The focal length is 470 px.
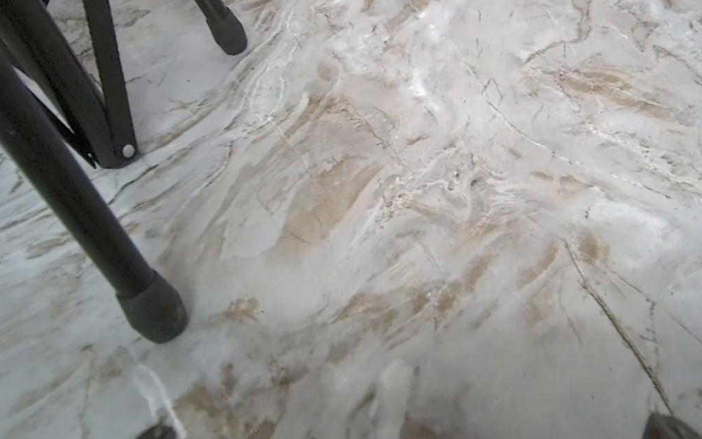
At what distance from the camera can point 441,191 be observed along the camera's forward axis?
0.217 m

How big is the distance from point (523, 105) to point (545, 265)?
0.306ft

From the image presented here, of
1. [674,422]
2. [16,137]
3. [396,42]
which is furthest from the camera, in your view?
[396,42]

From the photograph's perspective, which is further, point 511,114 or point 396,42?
point 396,42

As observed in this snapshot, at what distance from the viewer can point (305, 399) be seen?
0.579 feet

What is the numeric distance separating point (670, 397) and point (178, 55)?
0.305 m

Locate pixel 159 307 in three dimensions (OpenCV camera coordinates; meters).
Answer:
(-0.068, 0.029, 0.184)

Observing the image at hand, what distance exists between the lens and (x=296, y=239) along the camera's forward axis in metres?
0.214

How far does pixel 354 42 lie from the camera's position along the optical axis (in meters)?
0.289

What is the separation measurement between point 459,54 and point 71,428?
0.244 metres

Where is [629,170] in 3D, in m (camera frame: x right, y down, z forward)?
(0.135, -0.022, 0.208)

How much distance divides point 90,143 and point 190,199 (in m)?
0.050

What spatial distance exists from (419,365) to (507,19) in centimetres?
21.7

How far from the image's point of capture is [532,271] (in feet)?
0.618

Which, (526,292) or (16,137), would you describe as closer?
(16,137)

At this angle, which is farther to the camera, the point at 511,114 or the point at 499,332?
the point at 511,114

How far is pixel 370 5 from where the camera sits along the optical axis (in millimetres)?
309

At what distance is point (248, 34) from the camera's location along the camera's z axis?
1.006ft

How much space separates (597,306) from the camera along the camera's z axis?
17.6cm

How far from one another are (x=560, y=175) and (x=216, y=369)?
16.8cm

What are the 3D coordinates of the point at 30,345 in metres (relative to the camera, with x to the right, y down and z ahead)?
(-0.122, 0.044, 0.205)

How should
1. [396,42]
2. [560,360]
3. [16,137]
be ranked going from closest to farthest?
[16,137] → [560,360] → [396,42]

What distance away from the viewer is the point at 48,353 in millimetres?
202
